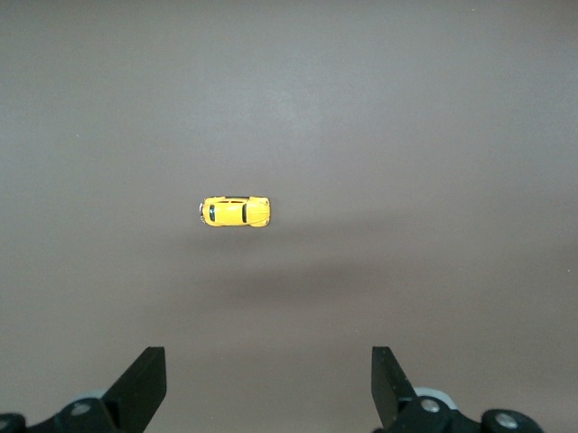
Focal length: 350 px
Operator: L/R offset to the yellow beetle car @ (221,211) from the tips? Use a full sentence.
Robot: The side-to-side move that centers the gripper on the yellow beetle car @ (221,211) is 0.097 metres to the left.
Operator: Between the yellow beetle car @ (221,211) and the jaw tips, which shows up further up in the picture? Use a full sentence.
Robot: In the picture, the yellow beetle car @ (221,211) appears further up.
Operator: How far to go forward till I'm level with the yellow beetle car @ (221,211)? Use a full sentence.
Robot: Looking down the gripper's axis, the fingertips are behind the yellow beetle car @ (221,211) by 0.376 metres.
